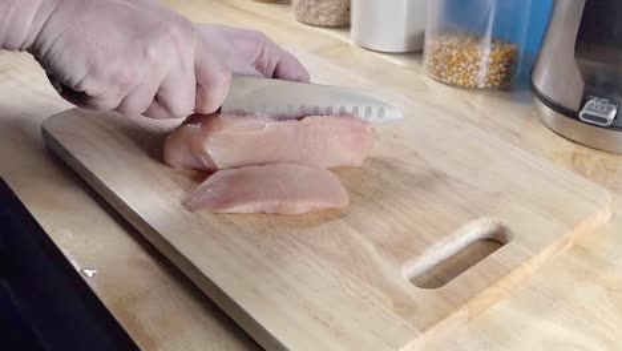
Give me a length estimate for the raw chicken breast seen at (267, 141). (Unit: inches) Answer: My estimate is 6.4 in.
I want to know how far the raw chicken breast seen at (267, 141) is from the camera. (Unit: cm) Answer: 88.0 cm from the camera.
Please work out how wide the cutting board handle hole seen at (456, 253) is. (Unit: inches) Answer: 1.1 in or so.
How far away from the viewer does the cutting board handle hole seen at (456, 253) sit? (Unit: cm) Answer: 82.8 cm.
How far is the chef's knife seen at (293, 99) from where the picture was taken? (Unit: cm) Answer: Close to 91.1 cm.
